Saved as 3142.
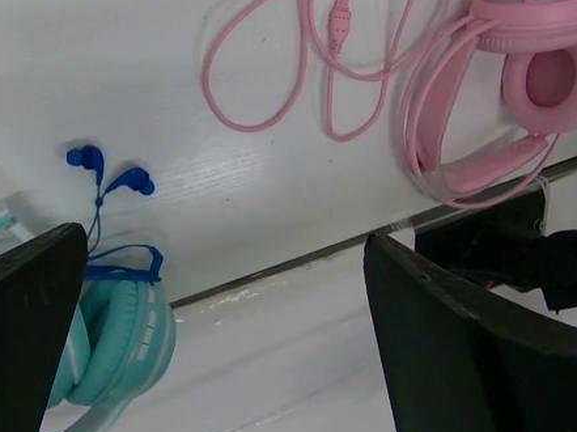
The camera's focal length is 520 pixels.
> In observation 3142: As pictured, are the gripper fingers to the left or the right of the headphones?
left
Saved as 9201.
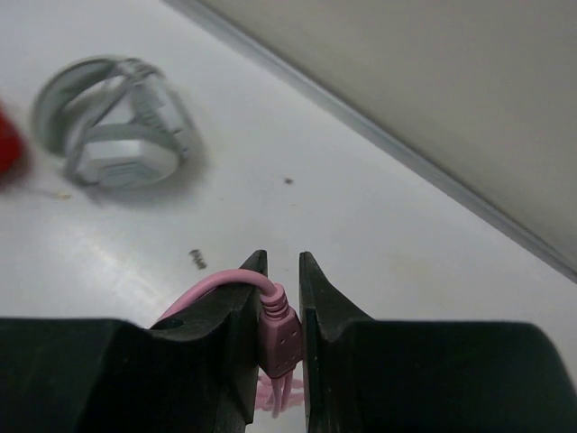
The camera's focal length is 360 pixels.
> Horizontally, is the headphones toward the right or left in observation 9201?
left
